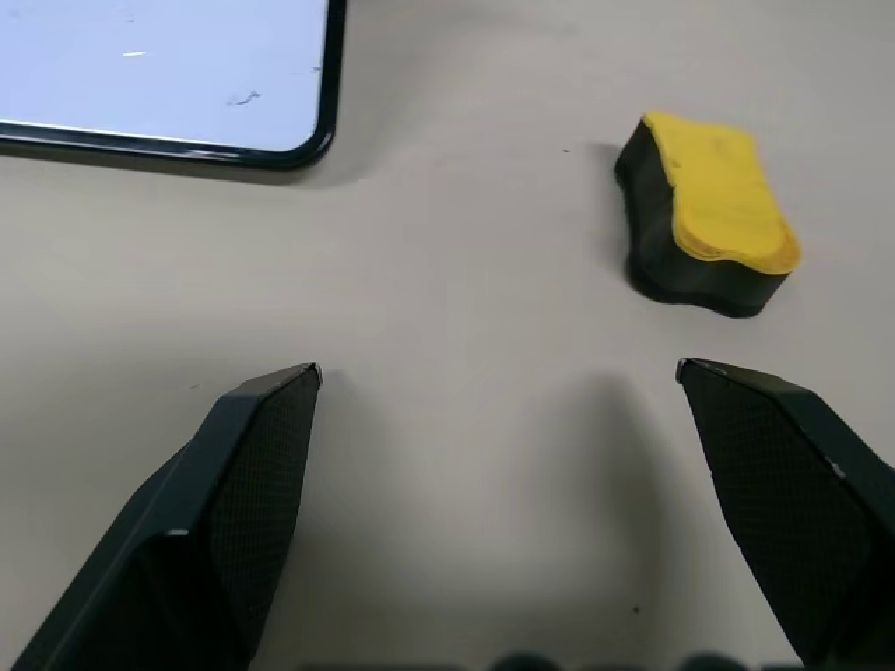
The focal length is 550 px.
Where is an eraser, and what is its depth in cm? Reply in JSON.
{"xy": [706, 210], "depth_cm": 13.0}
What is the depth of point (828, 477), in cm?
6.4
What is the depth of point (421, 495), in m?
0.100
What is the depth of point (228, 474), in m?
0.063
